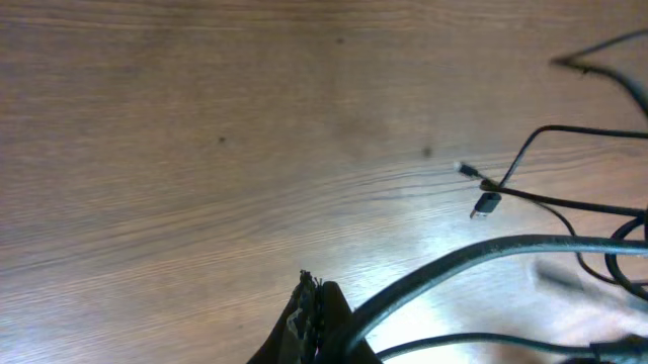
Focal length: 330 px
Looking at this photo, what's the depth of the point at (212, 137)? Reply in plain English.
10.3 inches or so.

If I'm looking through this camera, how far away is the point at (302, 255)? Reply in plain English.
It's 12.1 inches away.

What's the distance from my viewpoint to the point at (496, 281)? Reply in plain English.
It's 16.0 inches away.

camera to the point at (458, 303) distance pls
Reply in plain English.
Its depth is about 15.3 inches.

